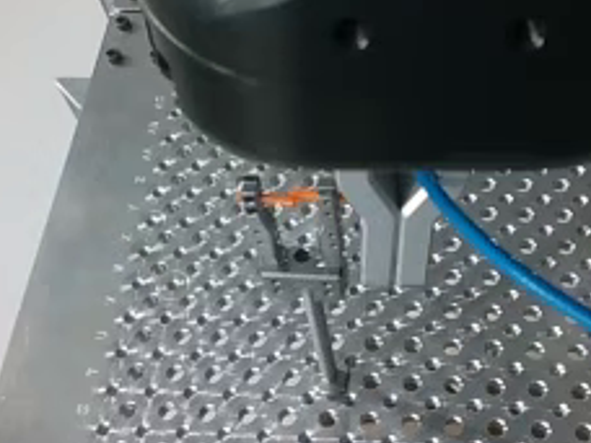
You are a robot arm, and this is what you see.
Prompt: From the camera, how far is point (x=162, y=257) (millimeters)? A rough figure will do. Format: JSON
Response: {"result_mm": 440}

Prompt: The clip post seen at (x=299, y=262) is how far from point (x=263, y=211) (millimeters)? A rough figure will do. Format: JSON
Response: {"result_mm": 33}

Prompt: Could you estimate how far the clip post seen at (x=299, y=262) is from the camera (millimeters)? A rough figure will do. Format: JSON
Response: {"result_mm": 287}

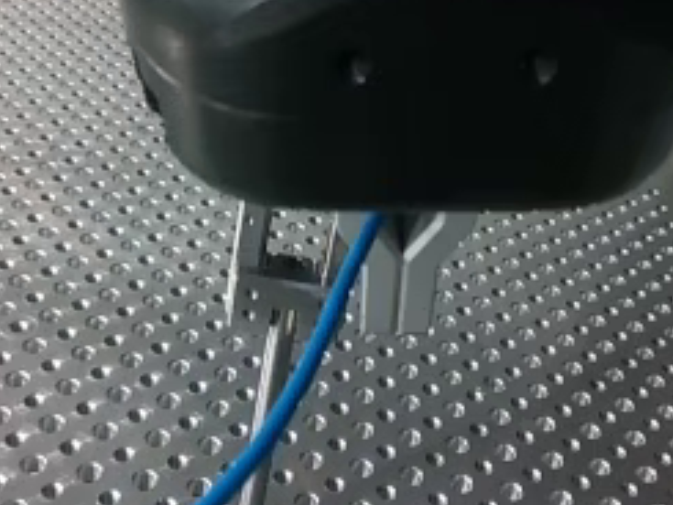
Prompt: From the camera, how far is point (x=344, y=344) (millimeters)? A rough figure will do. Format: JSON
Response: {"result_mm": 384}

Prompt: Point (x=166, y=325) is how far from point (x=218, y=223) (millimeters)? A rough figure will do. Format: JSON
Response: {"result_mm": 88}

Prompt: Could you estimate how far point (x=166, y=325) is from the camera (millimeters)? A rough figure will do. Format: JSON
Response: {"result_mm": 372}

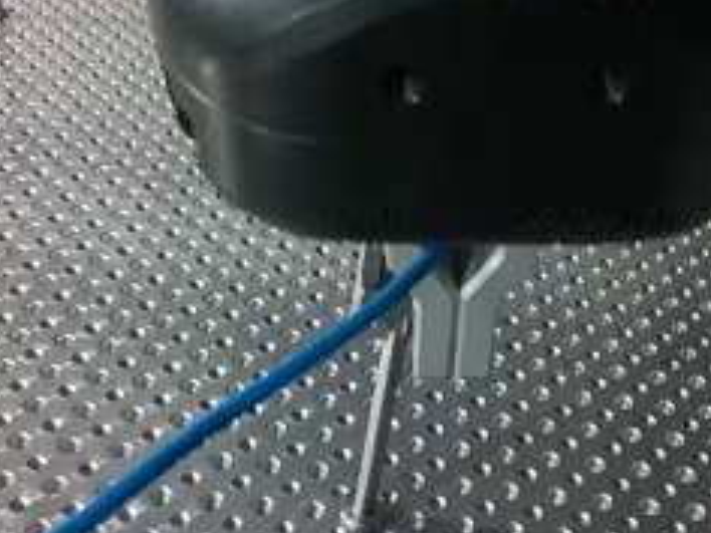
Prompt: From the camera, how far is the thin metal post seen at (x=378, y=417) (millimeters)? A rough figure will do. Format: JSON
Response: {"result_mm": 320}

Prompt: Point (x=91, y=323) is how far from the thin metal post seen at (x=378, y=417) (millimeters)? A rough figure will do. Format: JSON
Response: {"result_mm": 173}

Prompt: Could you estimate how far point (x=97, y=121) is from the camera (millimeters)? A rough figure will do. Format: JSON
Response: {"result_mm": 571}

